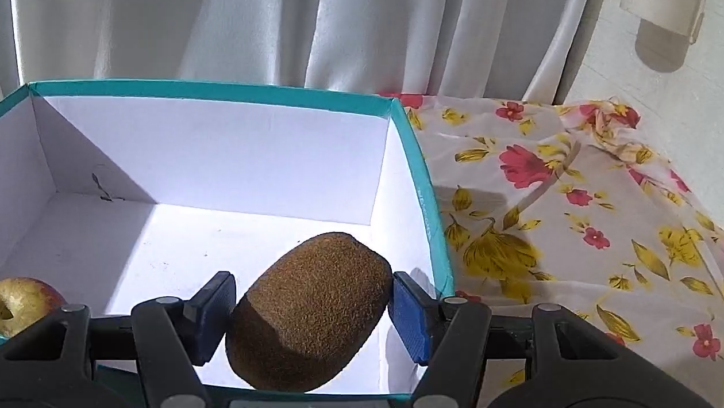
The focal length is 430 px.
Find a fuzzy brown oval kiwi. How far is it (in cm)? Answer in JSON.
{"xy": [309, 312], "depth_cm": 11.7}
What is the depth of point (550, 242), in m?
0.327
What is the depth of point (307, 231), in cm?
32.2
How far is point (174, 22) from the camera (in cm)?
43.0
